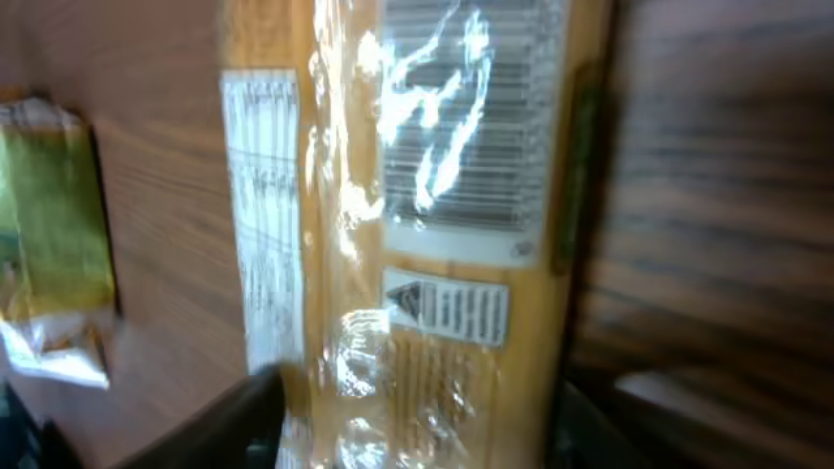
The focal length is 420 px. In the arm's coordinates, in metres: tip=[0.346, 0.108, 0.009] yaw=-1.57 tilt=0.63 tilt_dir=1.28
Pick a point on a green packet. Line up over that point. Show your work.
Green packet: pixel (56, 271)
Spot straight below the gripper: (412, 387)
Offset right in the image ≈ -0.243 m
Offset up in the image ≈ -0.024 m, after correcting for the viewing angle (in raw pixels, the point is above the landing spot)
Image right, in the arm's axes = (cos(yaw), sin(yaw)) = (cos(-1.57), sin(-1.57)) = (0.001, -1.000)
Image up, in the arm's axes = (-sin(yaw), cos(yaw)) = (1.000, 0.001)
Move = offset right × image right + offset up × image up = -0.243 × (0.001, -1.000) + (-0.024) × (1.000, 0.001) = (-0.024, 0.243) m
Target = tip + move = (0.346, 0.108) + (-0.024, 0.243) = (0.322, 0.351) m
Length of the move = √((-0.024)² + 0.243²) = 0.244 m
Already lined up (within 0.02 m)? 0.244 ≥ 0.02, so no
